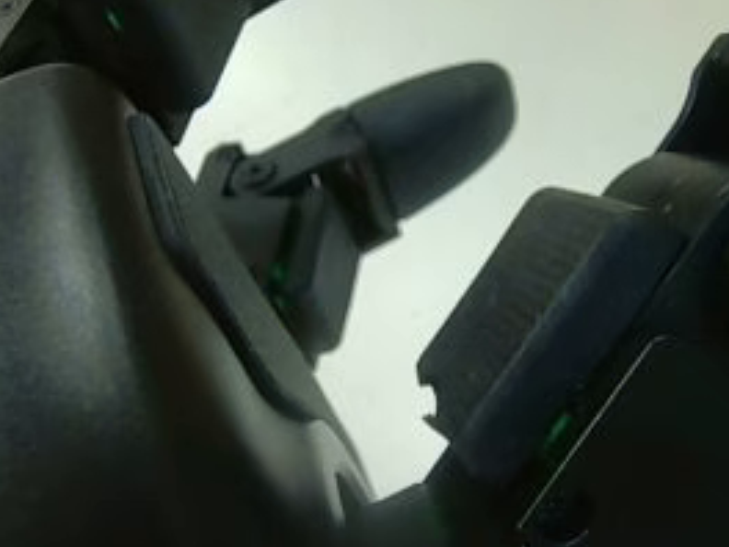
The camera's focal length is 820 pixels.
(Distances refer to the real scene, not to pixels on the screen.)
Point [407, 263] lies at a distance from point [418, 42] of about 94 millimetres.
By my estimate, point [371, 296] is 286 millimetres from the camera.
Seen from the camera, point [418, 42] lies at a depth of 320 millimetres.
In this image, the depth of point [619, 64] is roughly 260 millimetres.
